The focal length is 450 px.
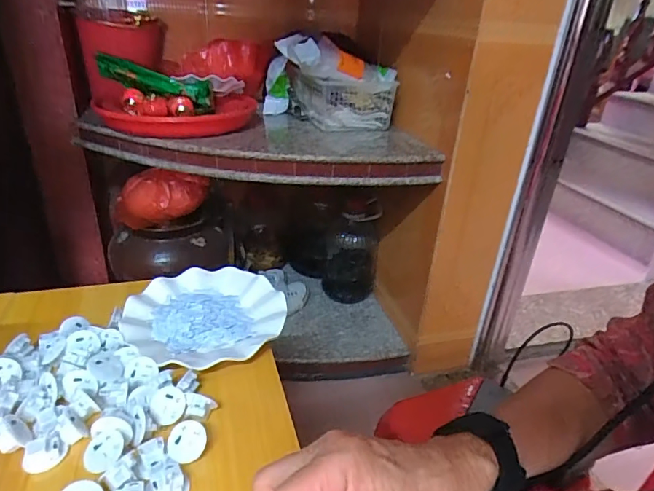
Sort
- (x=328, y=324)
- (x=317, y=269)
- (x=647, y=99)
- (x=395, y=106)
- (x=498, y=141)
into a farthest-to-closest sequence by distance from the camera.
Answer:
(x=647, y=99) > (x=317, y=269) > (x=328, y=324) > (x=395, y=106) > (x=498, y=141)

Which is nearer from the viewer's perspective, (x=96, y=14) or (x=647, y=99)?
(x=96, y=14)

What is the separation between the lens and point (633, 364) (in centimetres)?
33.8

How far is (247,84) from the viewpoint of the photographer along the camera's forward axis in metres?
1.255

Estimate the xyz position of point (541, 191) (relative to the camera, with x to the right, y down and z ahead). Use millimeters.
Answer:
(497, -124, 1049)

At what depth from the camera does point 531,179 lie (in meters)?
1.002

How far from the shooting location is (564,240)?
1.777 m

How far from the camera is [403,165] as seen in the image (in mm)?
929

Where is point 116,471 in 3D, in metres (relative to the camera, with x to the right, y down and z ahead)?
(-0.163, 0.175, 0.350)

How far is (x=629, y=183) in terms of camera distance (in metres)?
1.915

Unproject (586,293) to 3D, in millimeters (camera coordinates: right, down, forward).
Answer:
(871, 163, 1518)

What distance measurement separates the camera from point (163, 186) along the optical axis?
43.44 inches

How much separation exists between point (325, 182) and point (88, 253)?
75.1 centimetres

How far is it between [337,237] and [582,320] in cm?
83.3

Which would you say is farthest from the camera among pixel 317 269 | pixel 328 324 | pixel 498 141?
pixel 317 269

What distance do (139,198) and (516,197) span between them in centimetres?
87.9

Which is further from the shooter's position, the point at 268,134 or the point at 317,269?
the point at 317,269

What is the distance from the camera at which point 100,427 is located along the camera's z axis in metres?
0.379

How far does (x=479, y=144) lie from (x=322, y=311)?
2.149 feet

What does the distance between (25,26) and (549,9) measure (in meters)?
1.063

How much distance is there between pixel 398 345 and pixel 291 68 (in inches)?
29.94

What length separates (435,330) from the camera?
114.8 cm

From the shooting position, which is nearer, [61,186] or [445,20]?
[445,20]
